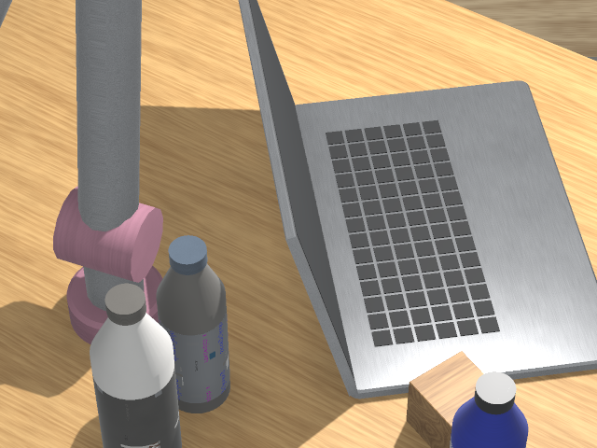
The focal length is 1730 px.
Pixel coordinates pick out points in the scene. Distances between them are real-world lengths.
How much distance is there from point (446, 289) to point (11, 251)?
39.9cm

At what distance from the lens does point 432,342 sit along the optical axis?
1502 mm

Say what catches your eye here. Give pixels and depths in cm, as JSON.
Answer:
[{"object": "bottle", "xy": [134, 375], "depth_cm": 130.8}]

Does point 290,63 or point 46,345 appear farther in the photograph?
point 290,63

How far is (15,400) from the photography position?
1476mm

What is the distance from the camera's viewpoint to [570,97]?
5.649 ft

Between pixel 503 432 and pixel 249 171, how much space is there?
1.519 feet

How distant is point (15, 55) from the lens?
176.3 centimetres

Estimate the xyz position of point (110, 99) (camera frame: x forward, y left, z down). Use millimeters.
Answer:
(1344, 146, -97)

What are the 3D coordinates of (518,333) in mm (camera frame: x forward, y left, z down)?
(1508, -192, 96)

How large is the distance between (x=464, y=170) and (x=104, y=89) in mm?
433

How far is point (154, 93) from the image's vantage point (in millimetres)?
1726

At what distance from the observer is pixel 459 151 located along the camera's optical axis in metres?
1.655

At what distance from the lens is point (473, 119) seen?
5.527 feet

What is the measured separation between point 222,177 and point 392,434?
332mm

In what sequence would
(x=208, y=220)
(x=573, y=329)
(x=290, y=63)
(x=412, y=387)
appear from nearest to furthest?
(x=412, y=387) → (x=573, y=329) → (x=208, y=220) → (x=290, y=63)

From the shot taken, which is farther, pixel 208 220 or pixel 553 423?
pixel 208 220

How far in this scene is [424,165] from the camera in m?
1.642
